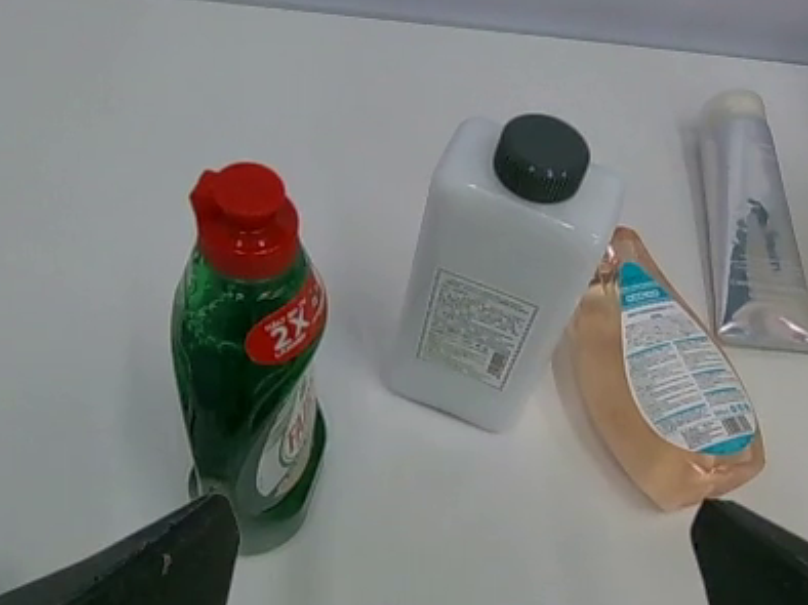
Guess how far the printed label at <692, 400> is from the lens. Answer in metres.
0.42 metres
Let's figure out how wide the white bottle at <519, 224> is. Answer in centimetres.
7 centimetres
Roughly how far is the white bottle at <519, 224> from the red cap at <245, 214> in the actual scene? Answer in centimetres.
12 centimetres
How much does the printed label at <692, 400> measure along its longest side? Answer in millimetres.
105 millimetres
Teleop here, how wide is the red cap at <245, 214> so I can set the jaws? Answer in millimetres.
28 millimetres
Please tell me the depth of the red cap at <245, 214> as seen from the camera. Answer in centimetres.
23 centimetres
